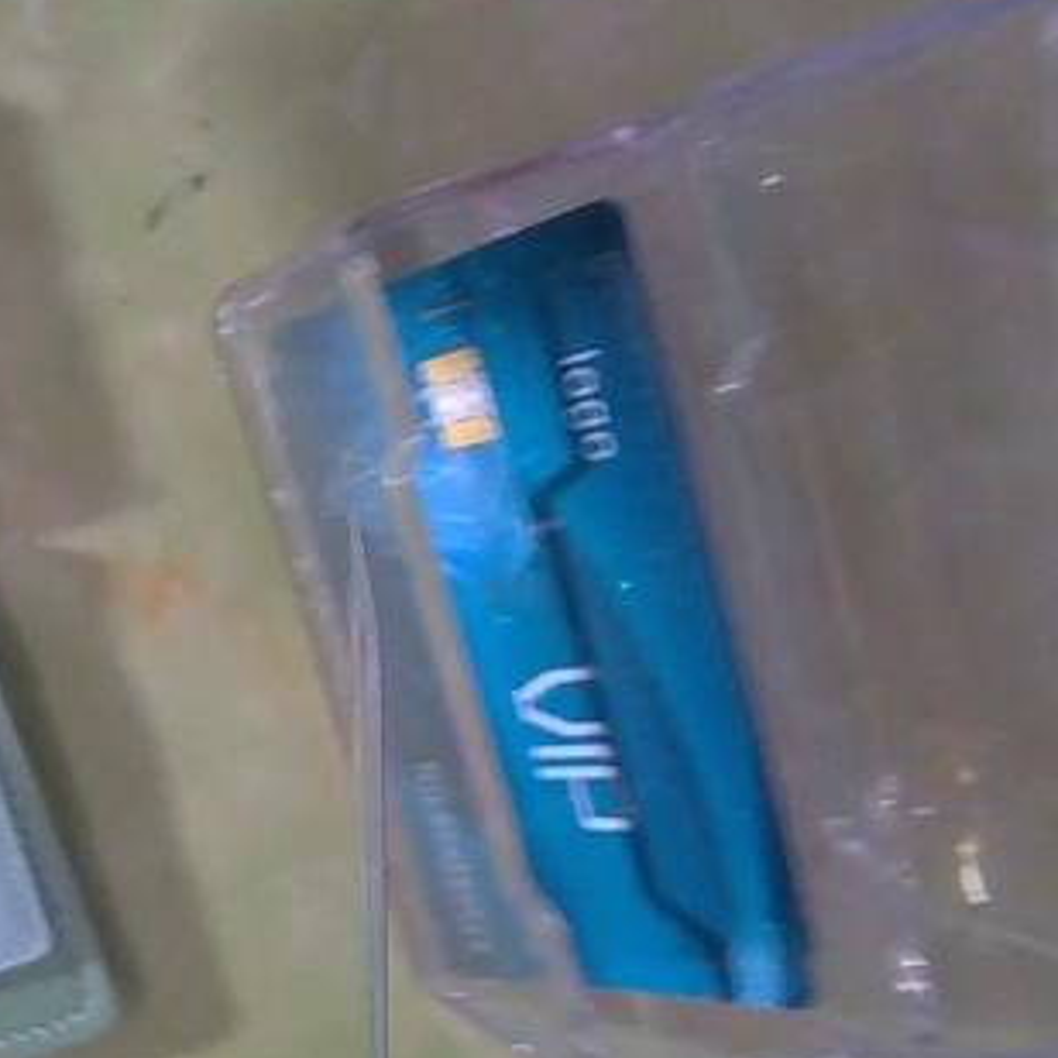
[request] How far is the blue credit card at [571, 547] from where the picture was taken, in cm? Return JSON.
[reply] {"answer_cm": 14.9}
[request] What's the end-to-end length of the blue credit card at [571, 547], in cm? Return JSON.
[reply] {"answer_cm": 8.9}
